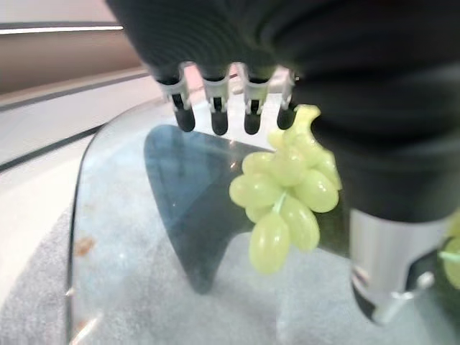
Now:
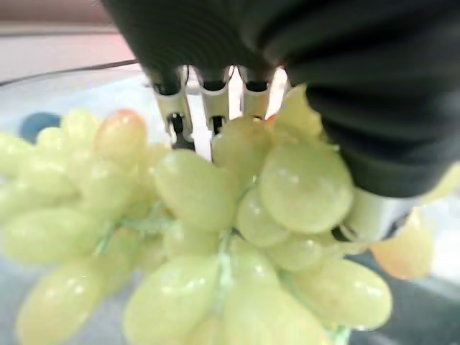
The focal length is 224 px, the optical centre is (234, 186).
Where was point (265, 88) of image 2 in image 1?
on the gripper
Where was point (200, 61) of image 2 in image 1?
on the gripper
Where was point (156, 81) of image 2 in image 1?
on the gripper
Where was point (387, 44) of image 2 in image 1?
on the gripper
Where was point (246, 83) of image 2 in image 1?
on the gripper
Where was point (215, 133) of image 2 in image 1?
on the gripper
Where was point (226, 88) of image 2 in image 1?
on the gripper
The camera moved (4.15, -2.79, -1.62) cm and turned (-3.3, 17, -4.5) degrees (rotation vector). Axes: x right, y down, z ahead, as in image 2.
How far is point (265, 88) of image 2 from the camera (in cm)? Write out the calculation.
Match in image 1: it moves with the camera, so can't triangulate
Depth by eye ≈ 11.1 cm
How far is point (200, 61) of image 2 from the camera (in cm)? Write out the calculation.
Match in image 1: it moves with the camera, so can't triangulate
Depth by eye ≈ 7.7 cm
